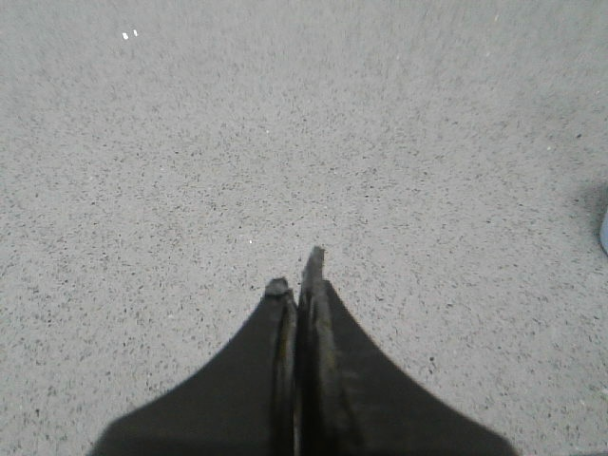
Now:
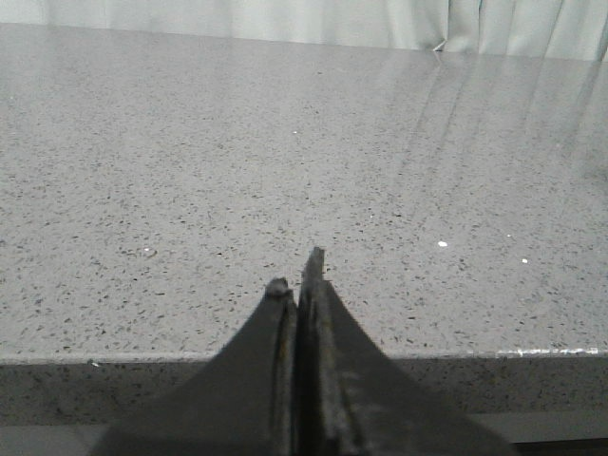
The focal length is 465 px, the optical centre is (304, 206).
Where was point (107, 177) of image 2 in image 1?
[118, 278]
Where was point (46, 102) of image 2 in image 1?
[33, 148]
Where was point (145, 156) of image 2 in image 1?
[146, 236]
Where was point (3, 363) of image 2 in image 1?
out of view
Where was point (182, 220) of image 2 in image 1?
[192, 337]
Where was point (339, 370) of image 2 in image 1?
on the gripper
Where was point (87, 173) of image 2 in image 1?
[99, 275]
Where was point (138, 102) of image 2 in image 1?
[123, 132]
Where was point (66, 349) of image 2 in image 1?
out of view
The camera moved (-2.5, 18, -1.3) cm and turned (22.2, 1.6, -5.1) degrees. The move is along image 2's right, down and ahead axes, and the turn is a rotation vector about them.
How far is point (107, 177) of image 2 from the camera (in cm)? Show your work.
Match in image 1: (118, 278)
Lens distortion: small
Corrected for the turn = (118, 278) rotated by (-22.2, -1.6, 5.1) degrees = (59, 466)
Disparity in y = 466 - 177 = 289 px
Pixels from centre = 466 - 206 = 260 px
Depth = (focal length × move down - pixels from centre × move ahead) / disparity = (465 × 18 - 260 × (-1.3)) / 289 = (8370 - (-338)) / 289 = 8708 / 289 = 30.1 cm
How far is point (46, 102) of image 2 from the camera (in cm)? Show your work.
Match in image 1: (33, 148)
Lens distortion: small
Corrected for the turn = (33, 148) rotated by (-22.2, -1.6, 5.1) degrees = (9, 306)
Disparity in y = 306 - 102 = 204 px
Pixels from centre = 306 - 206 = 100 px
Depth = (focal length × move down - pixels from centre × move ahead) / disparity = (465 × 18 - 100 × (-1.3)) / 204 = (8370 - (-130)) / 204 = 8500 / 204 = 41.7 cm
